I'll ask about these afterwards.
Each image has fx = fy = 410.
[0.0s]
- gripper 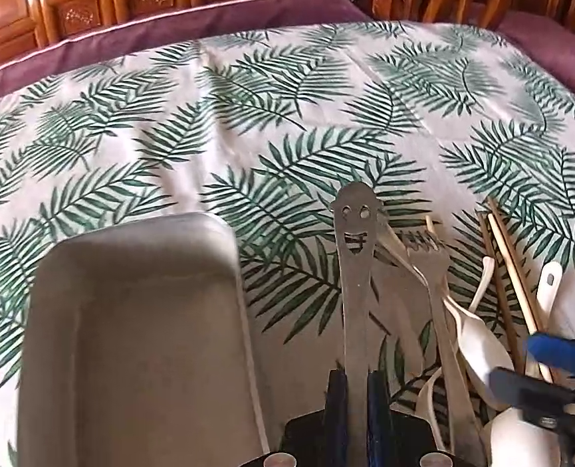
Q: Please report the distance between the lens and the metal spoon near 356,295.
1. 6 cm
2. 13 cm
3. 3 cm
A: 2.
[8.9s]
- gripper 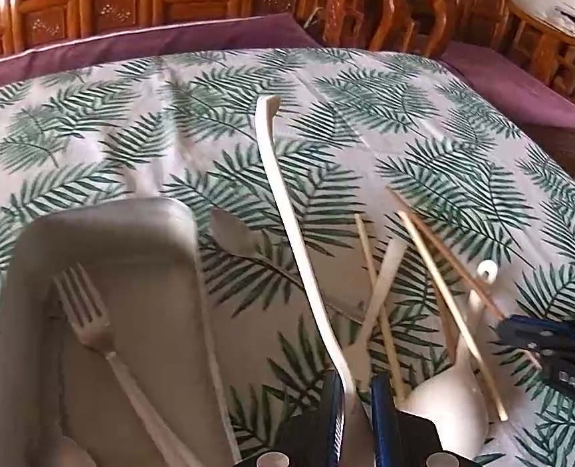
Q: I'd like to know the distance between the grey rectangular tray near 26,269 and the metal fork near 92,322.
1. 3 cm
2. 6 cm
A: 2.
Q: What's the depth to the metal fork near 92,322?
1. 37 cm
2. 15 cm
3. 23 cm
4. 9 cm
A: 3.
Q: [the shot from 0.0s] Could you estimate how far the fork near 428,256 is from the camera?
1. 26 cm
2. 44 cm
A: 1.
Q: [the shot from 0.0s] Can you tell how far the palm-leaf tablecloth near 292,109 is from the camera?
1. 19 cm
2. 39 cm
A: 2.
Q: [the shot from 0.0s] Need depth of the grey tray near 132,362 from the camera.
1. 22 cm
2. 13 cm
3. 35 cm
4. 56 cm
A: 1.
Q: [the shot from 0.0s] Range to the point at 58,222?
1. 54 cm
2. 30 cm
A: 2.
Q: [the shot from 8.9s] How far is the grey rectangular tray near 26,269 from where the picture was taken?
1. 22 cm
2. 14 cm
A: 1.
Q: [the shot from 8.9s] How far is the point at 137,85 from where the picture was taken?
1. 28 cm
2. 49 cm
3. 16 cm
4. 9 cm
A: 2.
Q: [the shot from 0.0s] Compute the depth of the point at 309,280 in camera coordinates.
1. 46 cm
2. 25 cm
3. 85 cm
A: 2.
